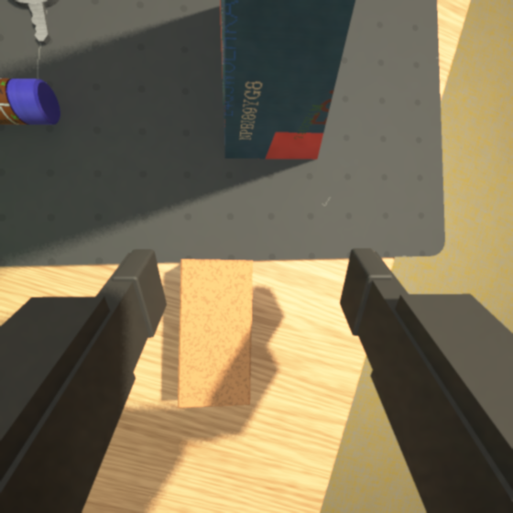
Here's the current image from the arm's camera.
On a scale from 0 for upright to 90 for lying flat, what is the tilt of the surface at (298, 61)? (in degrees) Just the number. 0
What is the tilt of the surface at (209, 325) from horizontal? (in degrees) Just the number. 0
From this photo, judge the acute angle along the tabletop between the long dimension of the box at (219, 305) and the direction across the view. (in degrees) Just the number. 89
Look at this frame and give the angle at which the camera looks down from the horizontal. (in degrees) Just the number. 83
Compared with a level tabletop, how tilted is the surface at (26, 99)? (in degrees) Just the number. 23
